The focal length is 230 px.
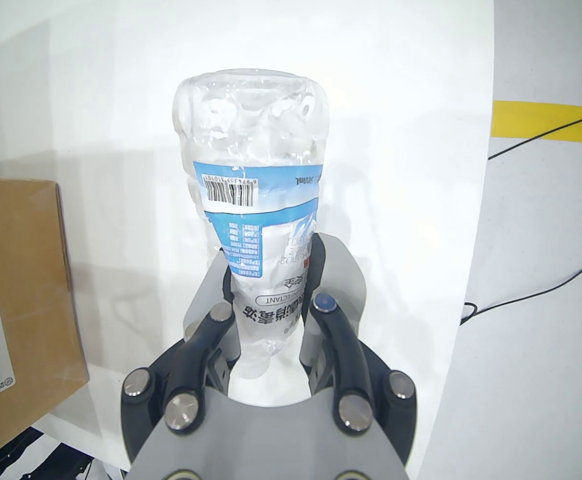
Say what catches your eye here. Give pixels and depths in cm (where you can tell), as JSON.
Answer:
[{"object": "clear water bottle", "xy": [250, 145]}, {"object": "white table", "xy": [386, 130], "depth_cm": 15.8}]

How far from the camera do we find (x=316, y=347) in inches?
3.04

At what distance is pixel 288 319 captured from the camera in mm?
102

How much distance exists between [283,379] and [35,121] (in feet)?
1.144

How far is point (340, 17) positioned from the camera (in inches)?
5.96

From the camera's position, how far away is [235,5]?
161 mm

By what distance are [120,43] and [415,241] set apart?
0.286m

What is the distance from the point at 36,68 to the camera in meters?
0.198

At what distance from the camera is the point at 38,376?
7.70 inches

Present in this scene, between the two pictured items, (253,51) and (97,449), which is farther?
(97,449)

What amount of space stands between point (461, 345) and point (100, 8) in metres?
1.022

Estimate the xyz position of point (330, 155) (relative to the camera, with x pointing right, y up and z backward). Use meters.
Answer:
(0.027, 0.058, -0.167)

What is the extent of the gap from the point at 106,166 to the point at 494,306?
0.931 meters

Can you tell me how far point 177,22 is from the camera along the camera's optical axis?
169 mm

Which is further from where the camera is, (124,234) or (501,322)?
(501,322)

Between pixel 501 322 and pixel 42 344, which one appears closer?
pixel 42 344

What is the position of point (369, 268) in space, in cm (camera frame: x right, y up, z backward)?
(5.6, -2.3, -17.4)

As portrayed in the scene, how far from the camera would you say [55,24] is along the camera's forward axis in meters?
0.187
